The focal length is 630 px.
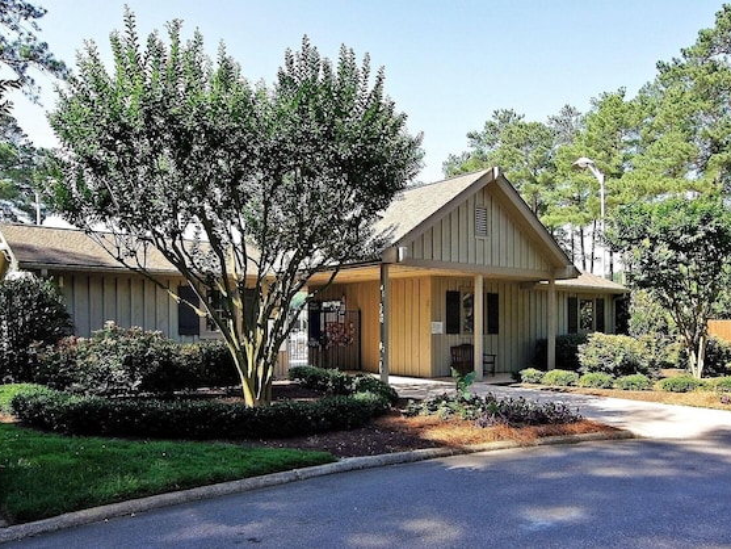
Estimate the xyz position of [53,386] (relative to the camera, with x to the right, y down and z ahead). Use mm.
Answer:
(-5495, 1973, 11085)

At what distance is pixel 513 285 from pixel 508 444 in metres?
10.9

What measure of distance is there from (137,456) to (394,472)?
2872 millimetres

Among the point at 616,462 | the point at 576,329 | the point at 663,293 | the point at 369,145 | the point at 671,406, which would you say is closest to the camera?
the point at 616,462

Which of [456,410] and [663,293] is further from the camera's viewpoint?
[663,293]

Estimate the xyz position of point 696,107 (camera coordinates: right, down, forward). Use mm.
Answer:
(15687, -7939, 30115)

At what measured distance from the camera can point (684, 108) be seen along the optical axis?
1196 inches

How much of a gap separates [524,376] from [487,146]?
3513 cm

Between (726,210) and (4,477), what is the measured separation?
15.2 metres

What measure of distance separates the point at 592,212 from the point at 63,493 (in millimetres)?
32188

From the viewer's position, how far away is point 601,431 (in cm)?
955

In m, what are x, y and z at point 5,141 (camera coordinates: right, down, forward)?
(-17.38, -6.44, 30.44)

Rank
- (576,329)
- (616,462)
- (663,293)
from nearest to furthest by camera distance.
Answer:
(616,462)
(663,293)
(576,329)

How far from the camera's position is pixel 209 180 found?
9132mm

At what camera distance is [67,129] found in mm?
9055

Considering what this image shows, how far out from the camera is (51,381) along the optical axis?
11.2m

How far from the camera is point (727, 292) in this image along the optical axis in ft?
57.1

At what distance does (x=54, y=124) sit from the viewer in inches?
363

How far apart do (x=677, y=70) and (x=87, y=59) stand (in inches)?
1253

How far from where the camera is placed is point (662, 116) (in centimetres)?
3162

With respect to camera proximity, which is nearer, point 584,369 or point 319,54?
point 319,54

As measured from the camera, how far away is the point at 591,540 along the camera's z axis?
4.97m
